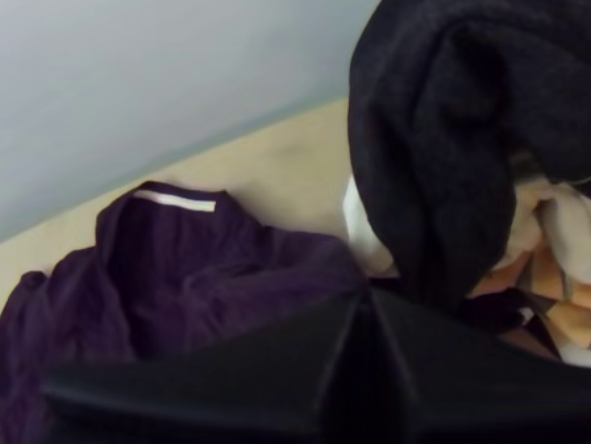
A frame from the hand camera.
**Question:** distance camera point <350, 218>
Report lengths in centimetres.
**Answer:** Somewhere near 21.0 centimetres.

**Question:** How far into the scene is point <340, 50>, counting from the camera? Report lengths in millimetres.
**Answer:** I'd say 423 millimetres.

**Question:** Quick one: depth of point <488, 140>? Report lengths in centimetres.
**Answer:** Estimated at 10.7 centimetres.

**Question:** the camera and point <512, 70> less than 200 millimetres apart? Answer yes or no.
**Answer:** yes

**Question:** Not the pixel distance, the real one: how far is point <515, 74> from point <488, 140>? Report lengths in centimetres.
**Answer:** Just about 1.9 centimetres.

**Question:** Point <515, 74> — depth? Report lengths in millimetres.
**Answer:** I'd say 94 millimetres.

